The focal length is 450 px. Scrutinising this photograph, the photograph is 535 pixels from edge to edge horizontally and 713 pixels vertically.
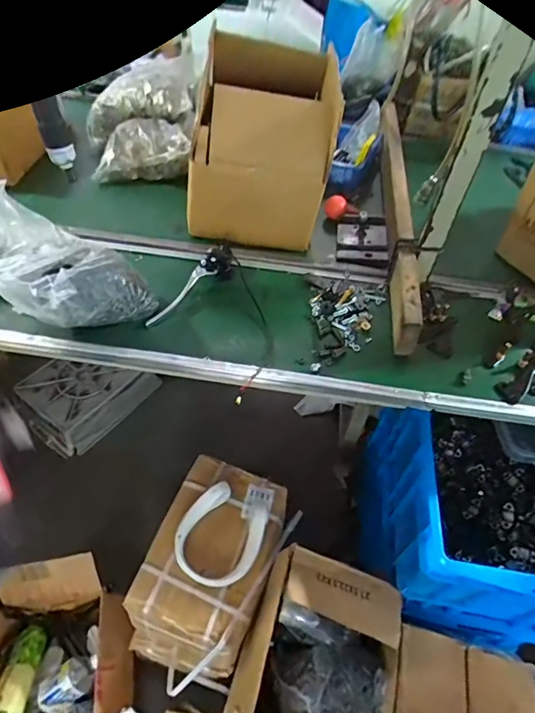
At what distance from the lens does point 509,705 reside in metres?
0.763

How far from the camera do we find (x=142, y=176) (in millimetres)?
1033

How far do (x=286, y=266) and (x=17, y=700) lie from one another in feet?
3.259

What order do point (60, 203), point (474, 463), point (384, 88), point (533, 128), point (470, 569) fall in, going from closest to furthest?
point (470, 569) < point (474, 463) < point (60, 203) < point (384, 88) < point (533, 128)

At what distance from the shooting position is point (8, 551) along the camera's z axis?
4.594 feet

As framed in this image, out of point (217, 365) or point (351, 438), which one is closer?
point (217, 365)

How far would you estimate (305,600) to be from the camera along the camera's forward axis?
2.561ft

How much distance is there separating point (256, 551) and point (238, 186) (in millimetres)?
712

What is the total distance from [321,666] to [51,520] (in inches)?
41.68

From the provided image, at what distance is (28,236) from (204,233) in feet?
1.029

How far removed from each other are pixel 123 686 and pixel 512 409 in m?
0.882

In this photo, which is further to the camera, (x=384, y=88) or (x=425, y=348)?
(x=384, y=88)

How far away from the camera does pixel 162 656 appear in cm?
92.5

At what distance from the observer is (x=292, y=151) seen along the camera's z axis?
79.5 centimetres

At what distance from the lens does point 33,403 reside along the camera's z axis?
52.62 inches

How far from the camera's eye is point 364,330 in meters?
0.780

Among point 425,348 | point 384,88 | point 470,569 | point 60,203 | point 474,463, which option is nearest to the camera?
point 470,569

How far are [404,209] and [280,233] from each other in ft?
0.808

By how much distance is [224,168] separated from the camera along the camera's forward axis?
820 millimetres

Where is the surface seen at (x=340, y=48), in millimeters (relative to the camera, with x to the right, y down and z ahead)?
(355, -1496, 2177)

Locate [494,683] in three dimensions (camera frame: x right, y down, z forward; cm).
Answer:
(39.1, 56.4, 77.6)

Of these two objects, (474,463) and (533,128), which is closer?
(474,463)

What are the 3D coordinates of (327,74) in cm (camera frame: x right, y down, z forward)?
(12.3, -58.1, 92.7)
